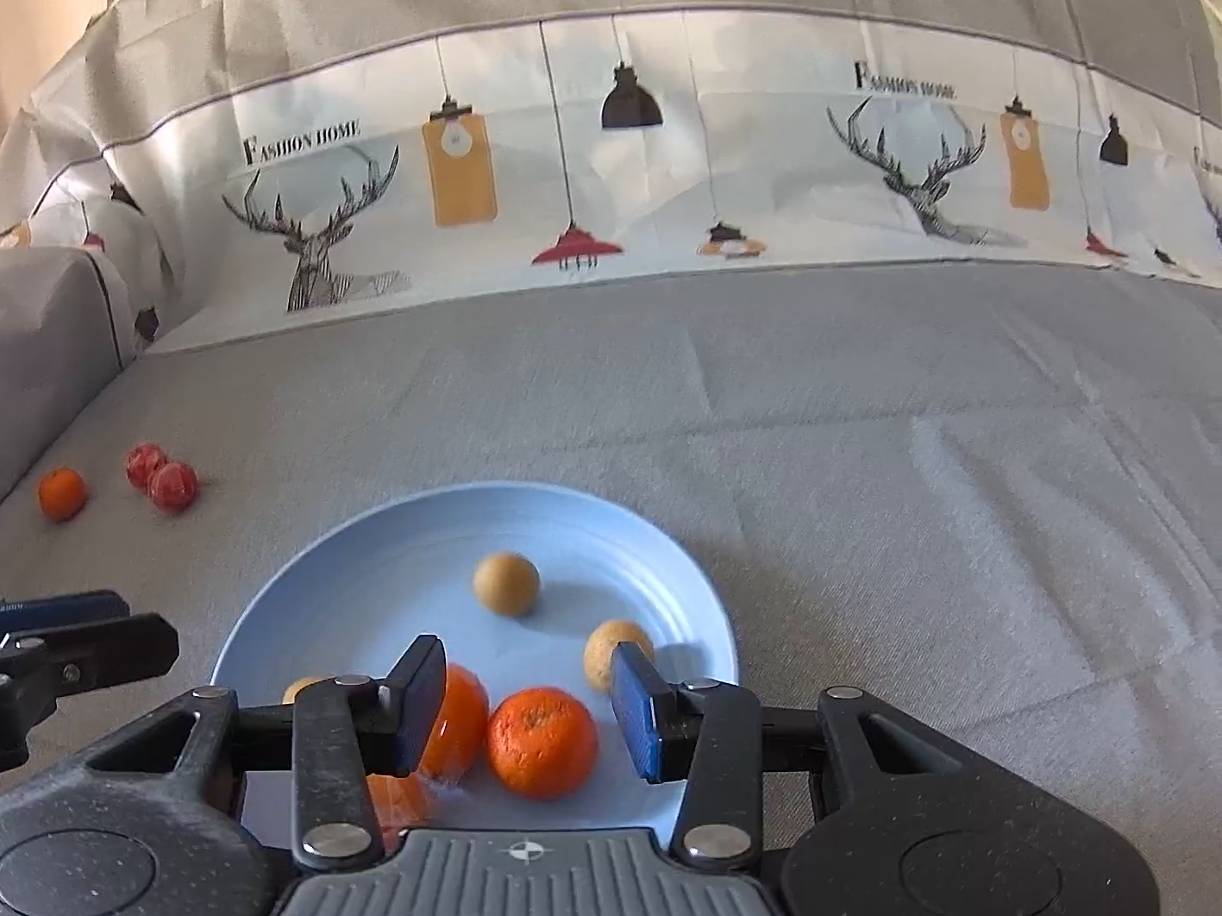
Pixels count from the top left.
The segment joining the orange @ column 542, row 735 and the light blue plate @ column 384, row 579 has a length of 12.4 cm.
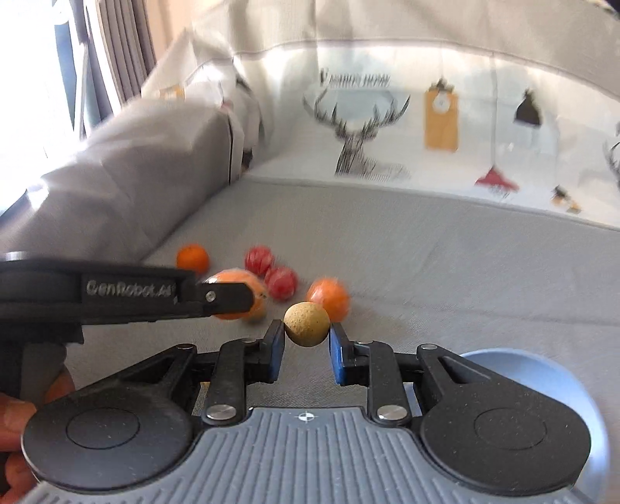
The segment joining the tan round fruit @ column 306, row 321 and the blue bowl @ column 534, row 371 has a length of 18.7 cm.
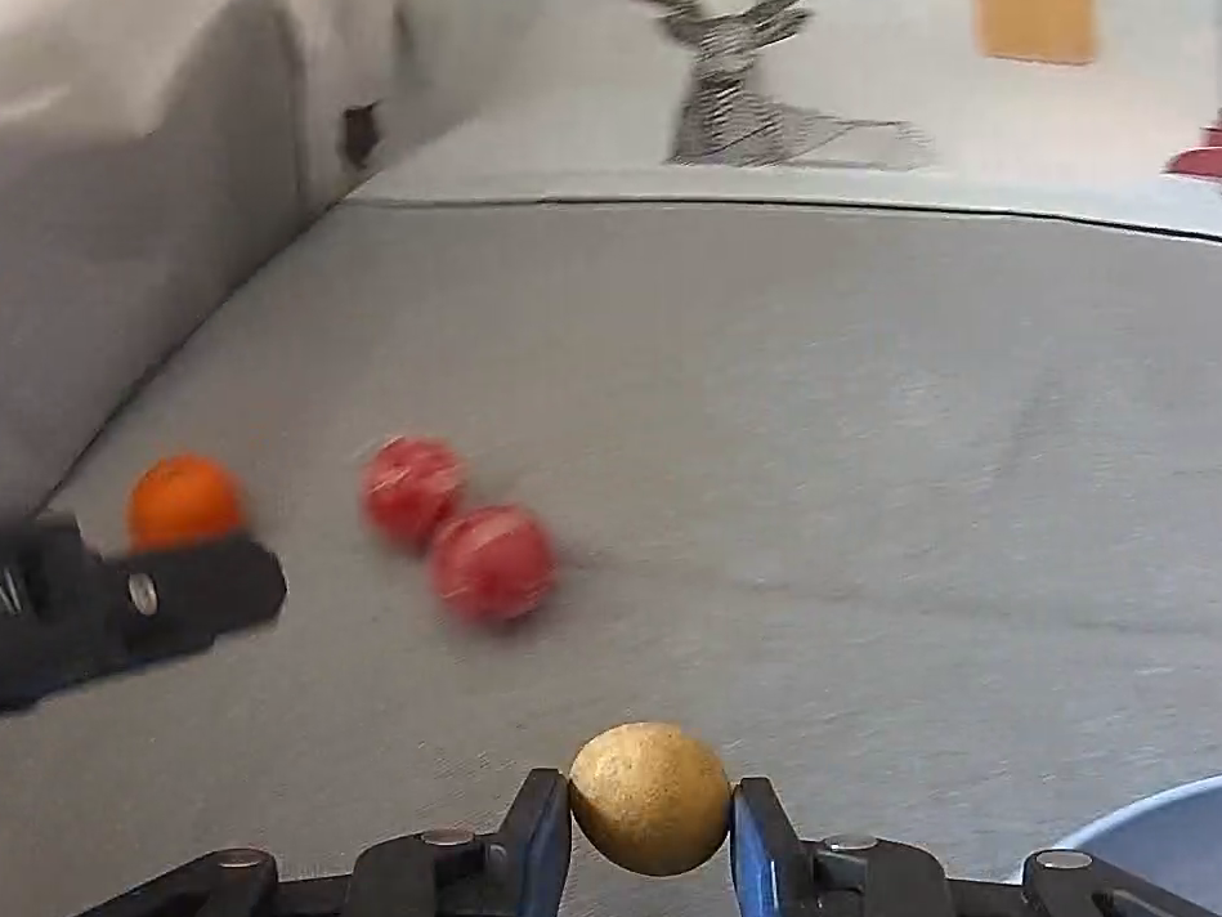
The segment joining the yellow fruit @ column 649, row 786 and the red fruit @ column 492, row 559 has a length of 12.9 cm.
